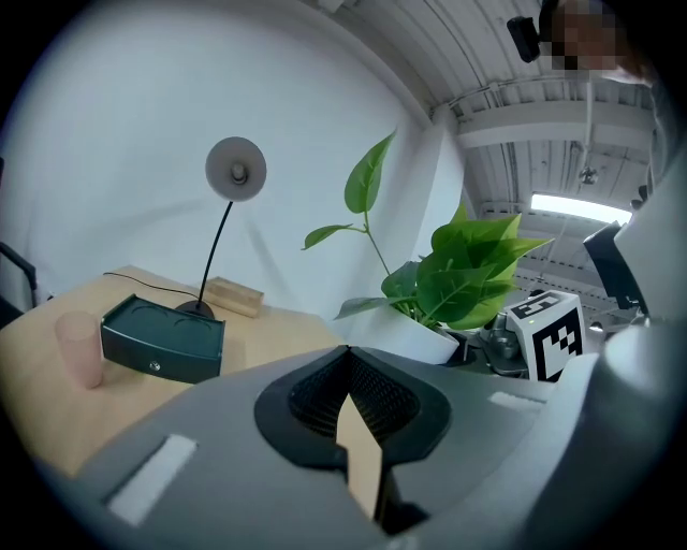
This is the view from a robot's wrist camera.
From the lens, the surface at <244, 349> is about 14.8 inches away.
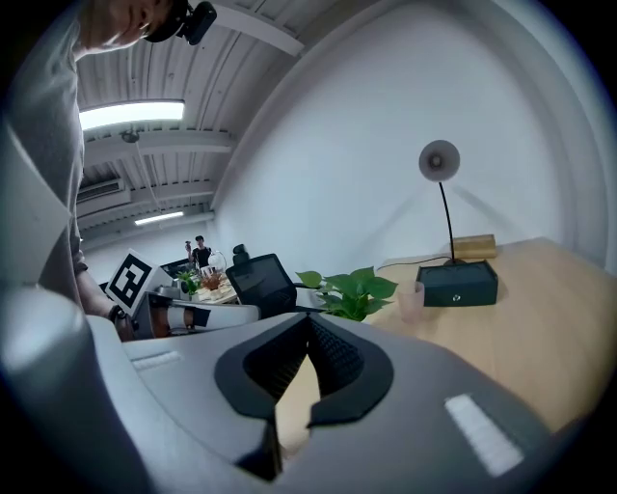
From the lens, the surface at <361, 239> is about 39.9 inches away.
